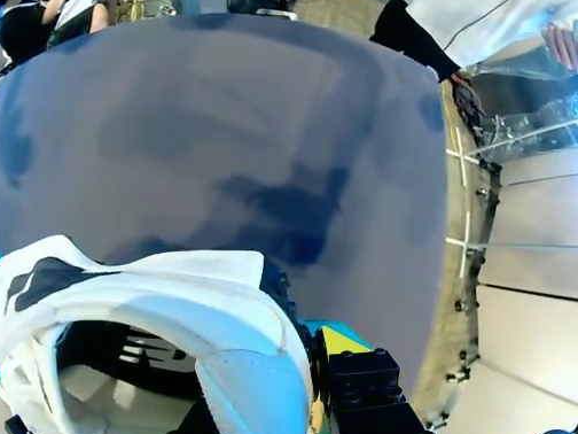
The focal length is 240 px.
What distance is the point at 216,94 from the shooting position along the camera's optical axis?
0.398 metres

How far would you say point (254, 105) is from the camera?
40.8cm

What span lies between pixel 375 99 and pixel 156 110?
440 mm

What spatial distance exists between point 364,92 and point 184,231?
17.41 inches

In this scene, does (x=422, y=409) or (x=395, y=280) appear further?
(x=422, y=409)

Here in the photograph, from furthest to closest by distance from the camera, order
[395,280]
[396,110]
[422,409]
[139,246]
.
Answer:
[422,409] > [396,110] > [395,280] > [139,246]

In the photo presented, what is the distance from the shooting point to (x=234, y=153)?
1.296ft

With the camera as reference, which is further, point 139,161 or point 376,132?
point 376,132

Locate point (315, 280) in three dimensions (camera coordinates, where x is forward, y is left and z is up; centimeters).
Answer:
(39.9, -4.5, -10.7)

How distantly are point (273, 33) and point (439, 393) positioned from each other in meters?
2.340

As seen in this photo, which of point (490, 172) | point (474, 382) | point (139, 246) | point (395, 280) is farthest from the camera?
point (490, 172)

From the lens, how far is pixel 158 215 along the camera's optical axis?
36.6 cm

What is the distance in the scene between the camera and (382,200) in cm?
43.2

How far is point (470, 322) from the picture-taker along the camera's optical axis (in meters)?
1.344

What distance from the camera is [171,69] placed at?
387 millimetres

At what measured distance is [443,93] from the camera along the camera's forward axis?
1.457m

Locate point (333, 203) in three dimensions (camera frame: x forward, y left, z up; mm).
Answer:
(415, -76, 23)

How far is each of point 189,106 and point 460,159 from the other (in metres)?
1.769

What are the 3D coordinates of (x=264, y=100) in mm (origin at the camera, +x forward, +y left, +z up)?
(412, 47, 216)

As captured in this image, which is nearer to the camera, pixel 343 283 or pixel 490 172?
pixel 343 283

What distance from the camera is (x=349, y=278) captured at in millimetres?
408

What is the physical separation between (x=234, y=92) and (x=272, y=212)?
239 mm

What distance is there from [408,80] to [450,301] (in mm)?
1474
